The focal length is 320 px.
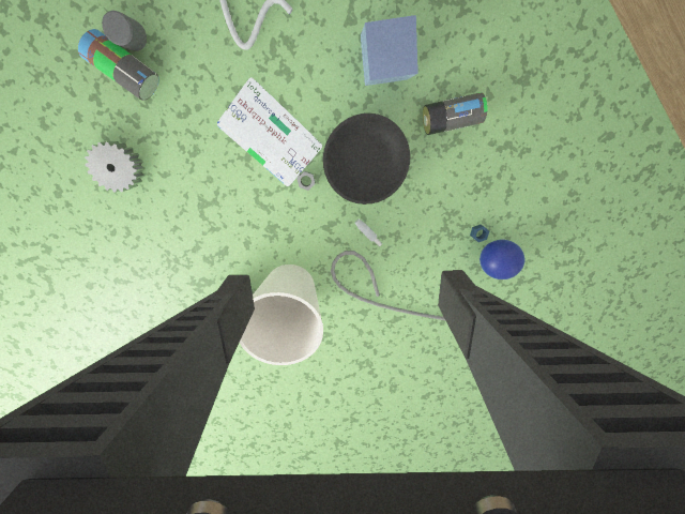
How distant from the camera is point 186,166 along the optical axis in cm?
30.8

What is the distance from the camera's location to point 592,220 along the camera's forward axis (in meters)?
0.34

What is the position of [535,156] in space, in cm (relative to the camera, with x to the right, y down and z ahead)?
(19.4, -10.0, 31.7)

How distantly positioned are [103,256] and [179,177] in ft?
0.42

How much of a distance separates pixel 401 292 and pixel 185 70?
1.007ft

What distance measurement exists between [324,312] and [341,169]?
16.7 centimetres

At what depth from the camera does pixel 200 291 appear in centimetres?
36.2

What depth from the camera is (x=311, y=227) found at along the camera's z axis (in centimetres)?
33.7

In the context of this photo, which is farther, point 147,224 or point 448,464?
point 448,464

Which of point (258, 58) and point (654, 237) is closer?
point (258, 58)

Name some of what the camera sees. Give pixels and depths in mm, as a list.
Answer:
- plug (368, 232): 332 mm
- cup (284, 318): 350 mm
- card (269, 133): 298 mm
- battery (455, 114): 275 mm
- nut (303, 185): 312 mm
- bowl (366, 159): 308 mm

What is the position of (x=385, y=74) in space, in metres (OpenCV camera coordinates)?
(0.034, -0.144, 0.250)

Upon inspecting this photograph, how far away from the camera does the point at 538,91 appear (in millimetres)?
294

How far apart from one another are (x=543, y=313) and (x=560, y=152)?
0.19 m

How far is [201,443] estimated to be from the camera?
0.46 meters

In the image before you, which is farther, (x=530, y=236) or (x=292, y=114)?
(x=530, y=236)

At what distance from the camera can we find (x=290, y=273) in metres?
0.32

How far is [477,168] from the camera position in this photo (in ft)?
1.05
